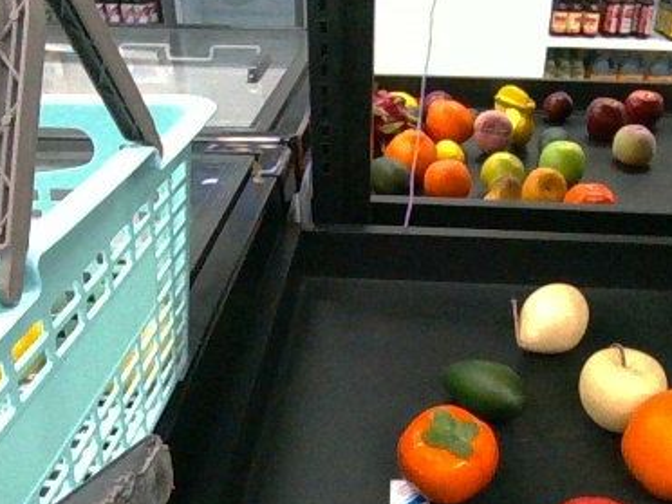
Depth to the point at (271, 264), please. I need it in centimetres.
The point at (271, 264) sits about 88.1 centimetres away.

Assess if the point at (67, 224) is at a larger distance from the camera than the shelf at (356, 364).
no

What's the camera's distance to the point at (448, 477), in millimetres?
Its depth is about 594 millimetres.

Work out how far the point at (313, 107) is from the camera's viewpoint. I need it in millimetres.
About 927 millimetres from the camera.

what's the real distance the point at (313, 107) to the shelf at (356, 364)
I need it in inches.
Estimated: 13.0 inches.

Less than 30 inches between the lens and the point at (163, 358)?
yes

